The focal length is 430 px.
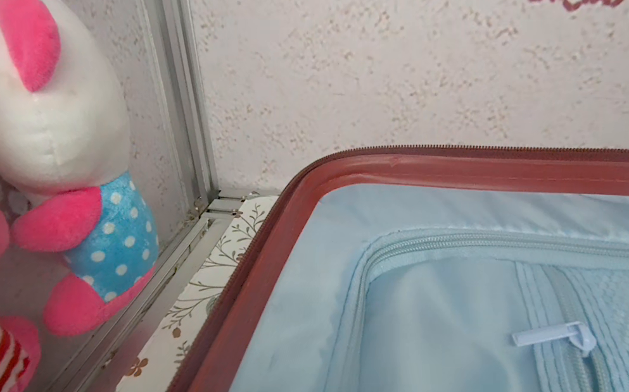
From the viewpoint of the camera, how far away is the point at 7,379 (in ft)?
0.624

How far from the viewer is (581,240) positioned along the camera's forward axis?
0.583ft

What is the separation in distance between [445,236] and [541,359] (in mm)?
60

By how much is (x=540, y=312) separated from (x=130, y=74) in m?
0.371

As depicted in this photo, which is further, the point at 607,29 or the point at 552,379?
the point at 607,29

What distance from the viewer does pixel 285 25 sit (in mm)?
425

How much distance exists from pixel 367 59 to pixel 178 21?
7.45 inches

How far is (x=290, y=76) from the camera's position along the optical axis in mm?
448

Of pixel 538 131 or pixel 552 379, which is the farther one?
pixel 538 131

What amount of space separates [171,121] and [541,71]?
0.357m

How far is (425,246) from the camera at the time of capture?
187 mm

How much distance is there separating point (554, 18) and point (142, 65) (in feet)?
1.193

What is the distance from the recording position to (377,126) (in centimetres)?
44.8

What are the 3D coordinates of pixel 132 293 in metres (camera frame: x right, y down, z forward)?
(-0.127, 0.064, 0.291)

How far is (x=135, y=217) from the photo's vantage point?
279 millimetres

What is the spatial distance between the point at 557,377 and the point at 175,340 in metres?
0.252

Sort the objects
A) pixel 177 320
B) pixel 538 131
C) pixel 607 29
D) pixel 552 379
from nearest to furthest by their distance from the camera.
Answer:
pixel 552 379 → pixel 177 320 → pixel 607 29 → pixel 538 131

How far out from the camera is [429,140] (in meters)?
0.442

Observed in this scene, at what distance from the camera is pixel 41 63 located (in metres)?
0.204

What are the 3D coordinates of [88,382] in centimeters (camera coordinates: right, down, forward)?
(-15.0, 11.8, 27.4)

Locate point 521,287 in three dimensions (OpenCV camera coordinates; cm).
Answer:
(8.4, 3.6, 17.1)

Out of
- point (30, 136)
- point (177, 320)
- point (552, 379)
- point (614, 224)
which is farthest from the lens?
point (177, 320)
